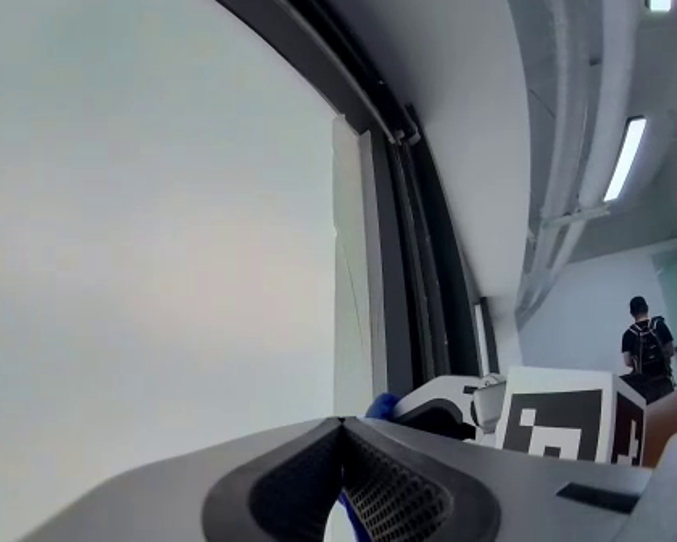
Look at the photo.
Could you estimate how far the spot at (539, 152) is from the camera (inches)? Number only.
29.8
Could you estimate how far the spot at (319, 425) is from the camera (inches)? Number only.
3.6
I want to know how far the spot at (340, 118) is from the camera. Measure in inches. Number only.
15.9
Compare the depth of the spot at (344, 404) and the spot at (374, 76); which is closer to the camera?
spot at (344, 404)
